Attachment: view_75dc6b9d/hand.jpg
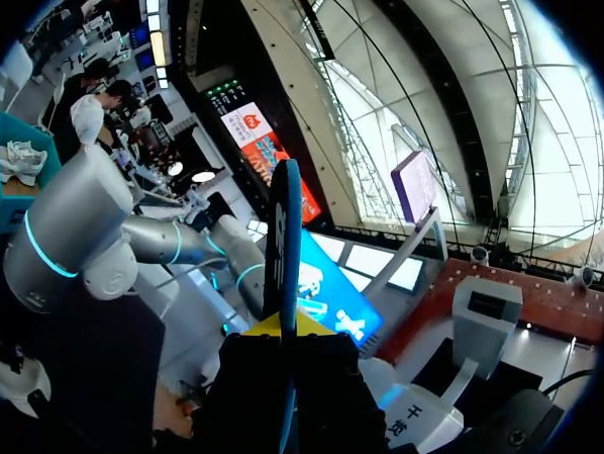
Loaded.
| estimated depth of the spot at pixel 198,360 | 1.86 meters. |
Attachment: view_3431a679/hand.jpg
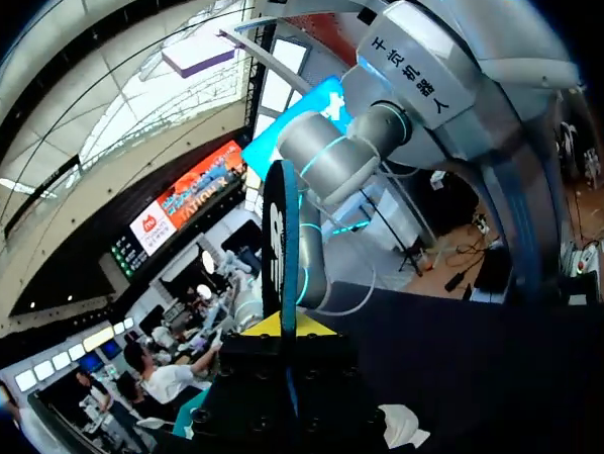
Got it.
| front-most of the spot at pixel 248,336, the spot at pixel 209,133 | The spot at pixel 248,336. |
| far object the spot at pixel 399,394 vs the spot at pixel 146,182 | The spot at pixel 146,182. |
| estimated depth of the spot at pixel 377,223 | 2.17 meters. |
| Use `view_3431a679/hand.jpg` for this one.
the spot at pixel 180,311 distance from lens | 4.96 meters. |
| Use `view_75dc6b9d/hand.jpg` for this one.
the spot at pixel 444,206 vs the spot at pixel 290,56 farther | The spot at pixel 290,56. |
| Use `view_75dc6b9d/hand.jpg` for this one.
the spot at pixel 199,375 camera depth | 1.67 meters. |
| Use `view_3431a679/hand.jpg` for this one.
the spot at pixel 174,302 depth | 5.42 meters. |
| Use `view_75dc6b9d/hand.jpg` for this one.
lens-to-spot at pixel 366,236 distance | 5.50 meters. |
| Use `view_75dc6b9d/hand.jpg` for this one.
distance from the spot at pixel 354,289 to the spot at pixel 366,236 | 4.11 meters. |
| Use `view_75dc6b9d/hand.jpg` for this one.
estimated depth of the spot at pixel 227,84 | 5.52 meters. |
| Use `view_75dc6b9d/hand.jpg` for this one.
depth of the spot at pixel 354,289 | 1.60 meters. |
